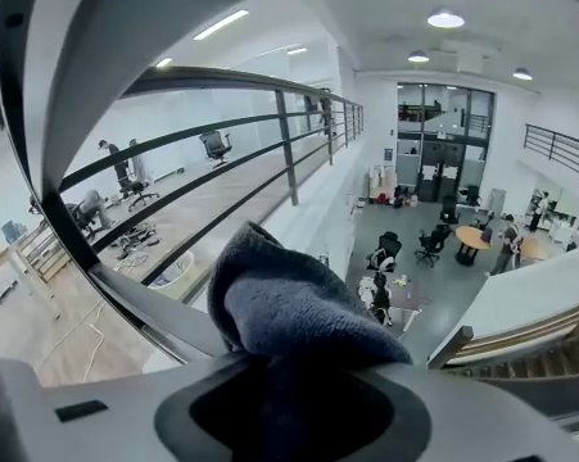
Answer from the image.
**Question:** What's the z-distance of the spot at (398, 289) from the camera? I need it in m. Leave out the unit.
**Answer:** 3.21

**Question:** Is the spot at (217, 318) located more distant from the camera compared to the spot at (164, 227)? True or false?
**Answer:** False.

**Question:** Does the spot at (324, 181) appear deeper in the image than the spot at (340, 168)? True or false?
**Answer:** False.

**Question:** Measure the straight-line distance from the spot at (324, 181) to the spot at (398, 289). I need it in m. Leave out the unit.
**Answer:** 2.55

